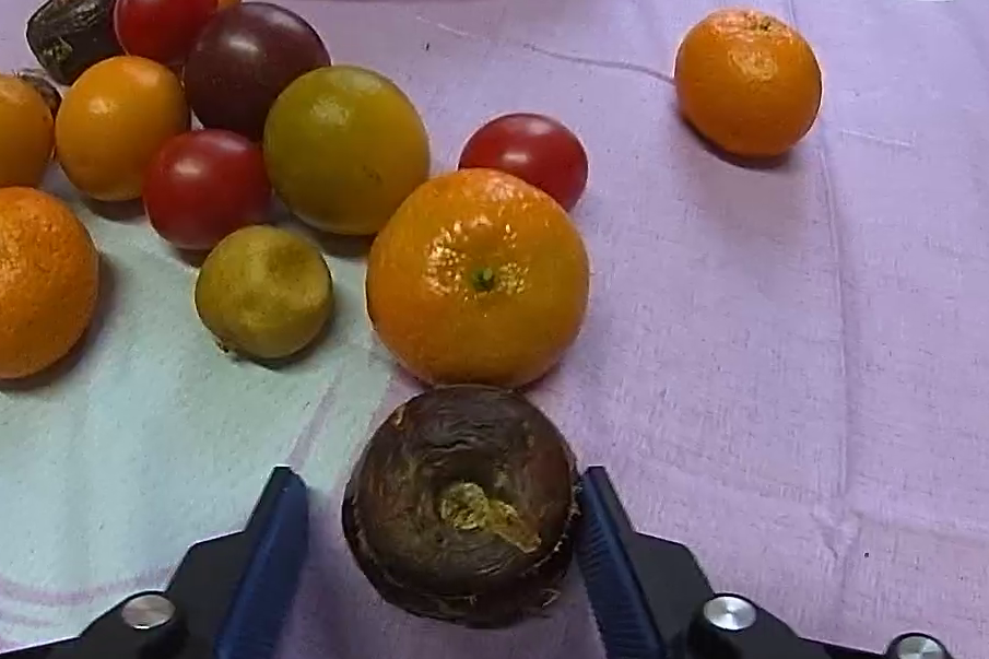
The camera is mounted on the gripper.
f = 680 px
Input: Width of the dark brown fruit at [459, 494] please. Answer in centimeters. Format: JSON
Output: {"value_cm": 3.8}
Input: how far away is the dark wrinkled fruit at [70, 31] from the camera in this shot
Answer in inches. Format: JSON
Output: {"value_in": 7.4}
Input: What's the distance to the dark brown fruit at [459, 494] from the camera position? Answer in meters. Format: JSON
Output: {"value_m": 0.107}
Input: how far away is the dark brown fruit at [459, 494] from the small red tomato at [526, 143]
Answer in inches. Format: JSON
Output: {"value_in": 3.2}
